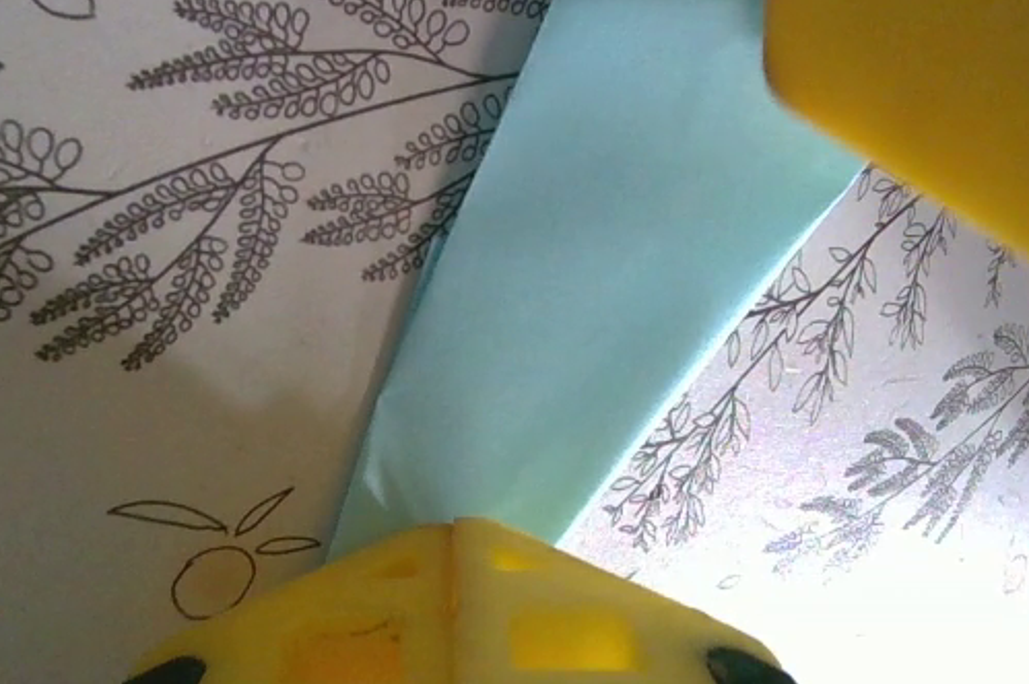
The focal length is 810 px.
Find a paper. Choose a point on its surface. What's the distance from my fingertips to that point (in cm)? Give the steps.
Where the fingertips would meet: pixel (455, 562), depth ≈ 9.4 cm
Paper: pixel (640, 248), depth ≈ 9.4 cm
Ahead = object depth - fingertip depth = 9.4 - 9.4 = 0.0 cm
Right of the fingertips ≈ 2.2 cm
Down from the fingertips ≈ -3.7 cm
Total distance = √(ahead² + right² + down²) = √(0.0² + 2.2² + (-3.7)²) = 4.3 cm
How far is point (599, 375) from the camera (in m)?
0.096
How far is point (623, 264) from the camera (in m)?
0.094
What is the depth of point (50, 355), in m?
0.072
